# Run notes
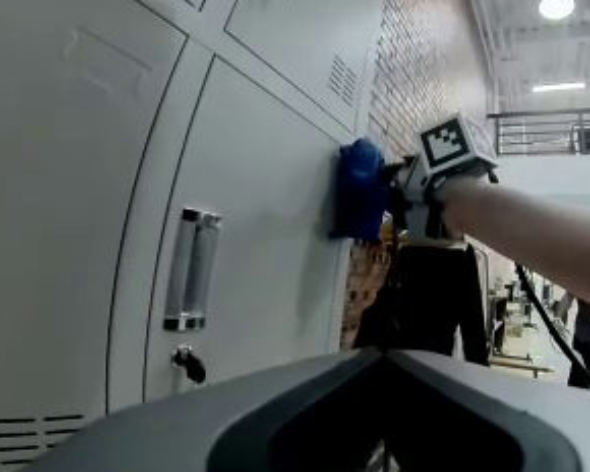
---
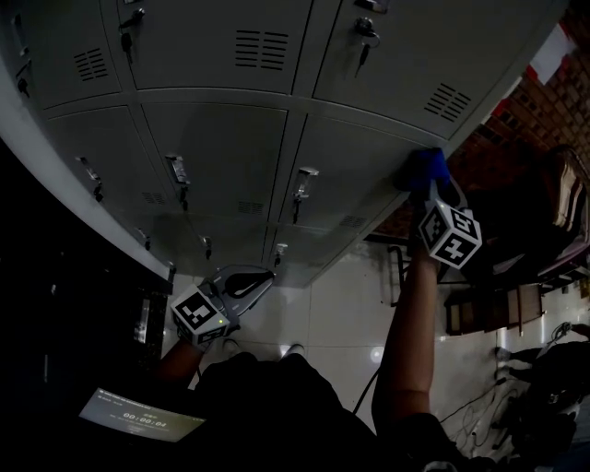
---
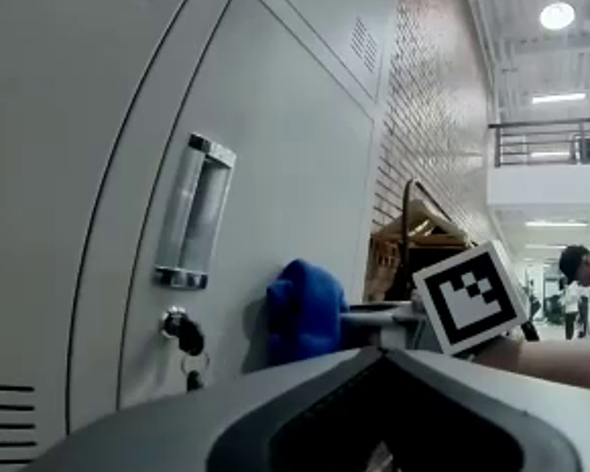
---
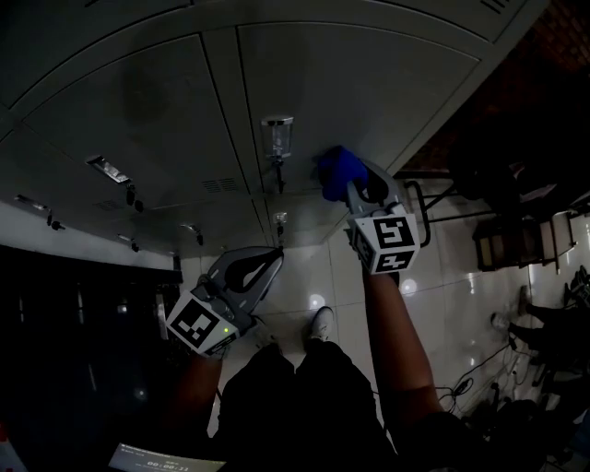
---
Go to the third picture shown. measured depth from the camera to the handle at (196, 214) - 8.8 inches.
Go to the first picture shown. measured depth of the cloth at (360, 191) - 16.2 inches.
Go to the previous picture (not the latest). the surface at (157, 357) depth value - 7.9 inches.
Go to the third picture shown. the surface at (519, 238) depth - 181.0 inches.
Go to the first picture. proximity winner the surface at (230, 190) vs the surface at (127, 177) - The surface at (127, 177).
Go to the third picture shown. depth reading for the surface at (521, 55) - 142.7 inches.
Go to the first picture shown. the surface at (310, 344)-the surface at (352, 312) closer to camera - The surface at (310, 344).
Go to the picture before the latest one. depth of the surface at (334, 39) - 13.0 inches.
